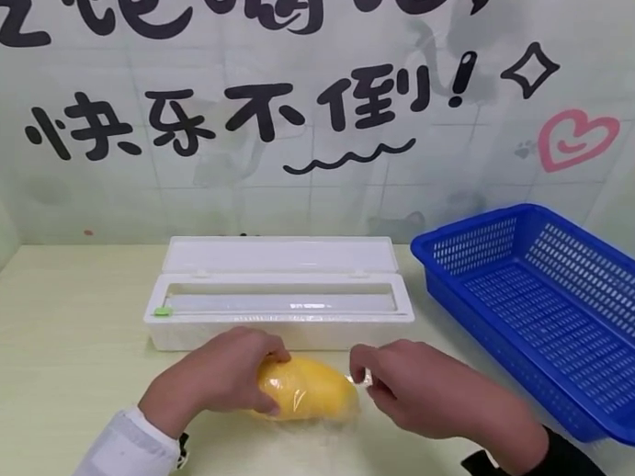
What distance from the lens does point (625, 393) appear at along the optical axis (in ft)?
1.93

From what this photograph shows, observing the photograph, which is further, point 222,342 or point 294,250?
point 294,250

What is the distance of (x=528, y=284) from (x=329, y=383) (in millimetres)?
409

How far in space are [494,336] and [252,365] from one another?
369mm

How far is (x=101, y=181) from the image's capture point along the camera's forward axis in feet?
2.17

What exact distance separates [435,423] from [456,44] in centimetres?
48.4

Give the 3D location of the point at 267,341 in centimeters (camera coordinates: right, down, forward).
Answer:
(-5.5, 12.2, 48.7)

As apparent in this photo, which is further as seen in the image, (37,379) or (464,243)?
(464,243)

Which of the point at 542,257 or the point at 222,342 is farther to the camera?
the point at 542,257

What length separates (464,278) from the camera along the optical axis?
2.410 feet

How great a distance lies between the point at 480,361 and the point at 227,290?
1.160ft

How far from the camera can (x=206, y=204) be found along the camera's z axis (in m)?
0.71

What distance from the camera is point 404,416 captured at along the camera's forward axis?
1.309ft

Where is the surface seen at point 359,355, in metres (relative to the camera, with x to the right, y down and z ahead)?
(0.040, 0.125, 0.444)

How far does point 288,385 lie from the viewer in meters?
0.51

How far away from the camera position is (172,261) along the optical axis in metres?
0.62

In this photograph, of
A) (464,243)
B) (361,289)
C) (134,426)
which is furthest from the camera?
(464,243)

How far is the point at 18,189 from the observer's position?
65.9 centimetres

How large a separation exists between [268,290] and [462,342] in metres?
0.28

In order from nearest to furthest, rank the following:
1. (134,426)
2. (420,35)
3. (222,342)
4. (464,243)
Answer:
(134,426)
(222,342)
(420,35)
(464,243)

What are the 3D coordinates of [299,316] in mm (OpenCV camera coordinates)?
(-25, 110, 577)

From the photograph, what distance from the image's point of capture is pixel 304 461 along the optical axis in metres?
0.51

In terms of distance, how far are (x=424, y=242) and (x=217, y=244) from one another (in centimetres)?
30.3
